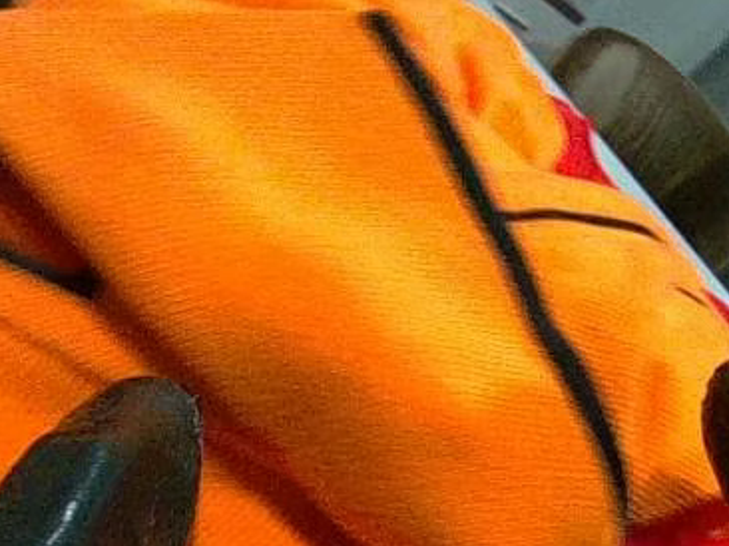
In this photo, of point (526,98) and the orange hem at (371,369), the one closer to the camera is the orange hem at (371,369).
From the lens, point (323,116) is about 131 mm away.
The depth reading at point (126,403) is 85 mm.
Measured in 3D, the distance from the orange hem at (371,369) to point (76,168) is 51 mm.
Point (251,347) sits 109 mm from the camera.
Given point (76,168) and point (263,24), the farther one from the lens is point (263,24).
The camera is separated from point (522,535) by 103 mm.
